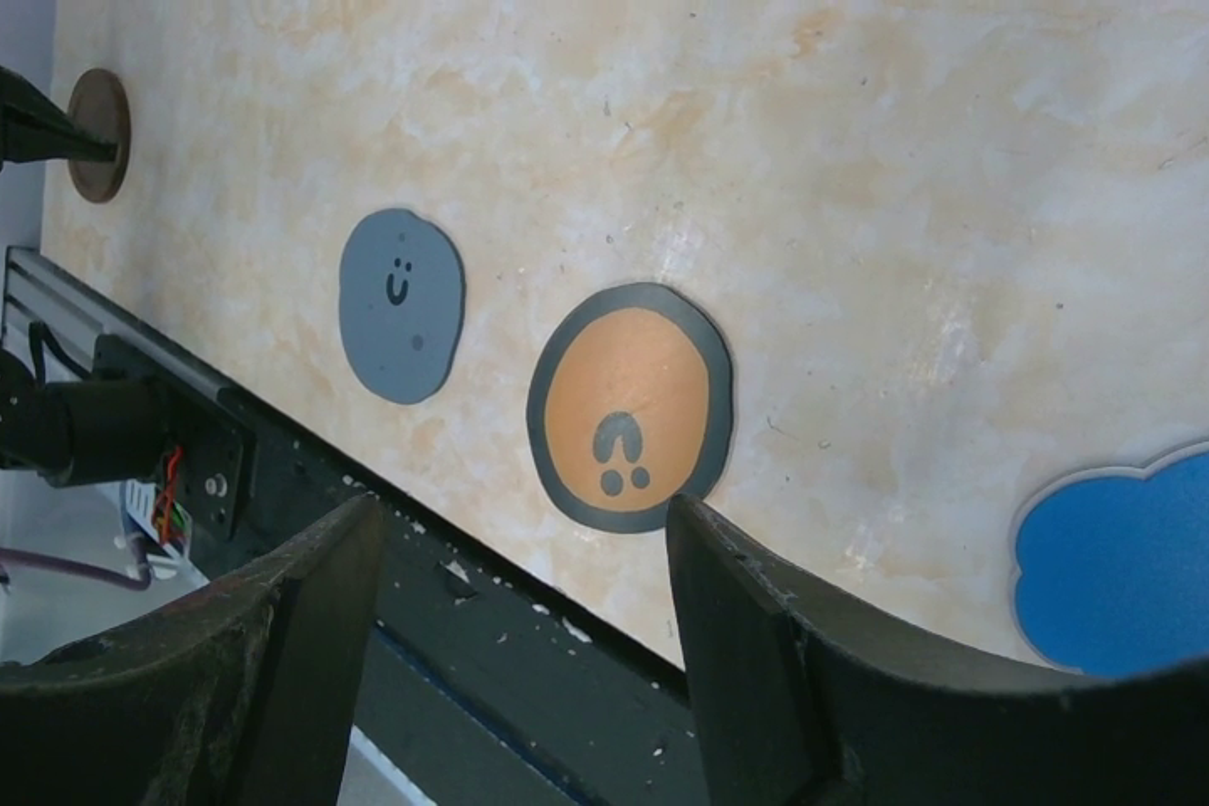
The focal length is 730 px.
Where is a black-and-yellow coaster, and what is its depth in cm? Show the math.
Position in the image: (628, 395)
Endpoints: (630, 284), (630, 533)
Span in the image = 533 - 284 = 249 px
True span: about 8.9 cm
Distance = focal length * true span / span in the image = 730 * 8.9 / 249 = 26.1 cm
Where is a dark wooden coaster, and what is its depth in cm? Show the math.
Position in the image: (99, 96)
Endpoints: (97, 69), (101, 202)
Span in the image = sqrt((101 - 97)^2 + (202 - 69)^2) = 133 px
True span: about 9.0 cm
Distance = focal length * true span / span in the image = 730 * 9.0 / 133 = 49.4 cm
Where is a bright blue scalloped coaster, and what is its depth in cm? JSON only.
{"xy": [1132, 596], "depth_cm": 17.6}
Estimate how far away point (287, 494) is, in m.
0.389
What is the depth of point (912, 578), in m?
0.206
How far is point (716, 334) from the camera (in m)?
0.237
